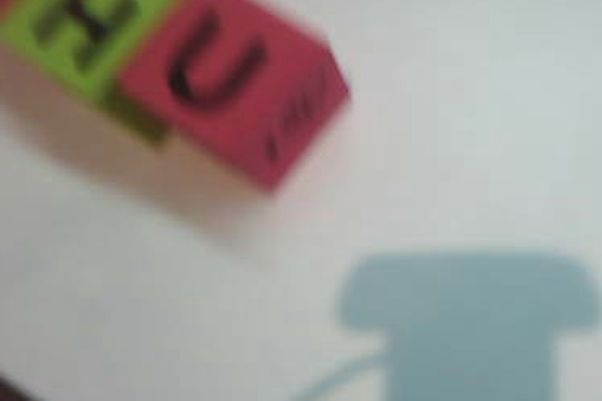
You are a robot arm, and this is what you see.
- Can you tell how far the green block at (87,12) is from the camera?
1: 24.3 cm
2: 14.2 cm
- 1
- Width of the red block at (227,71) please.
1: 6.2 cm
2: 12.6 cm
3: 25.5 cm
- 1
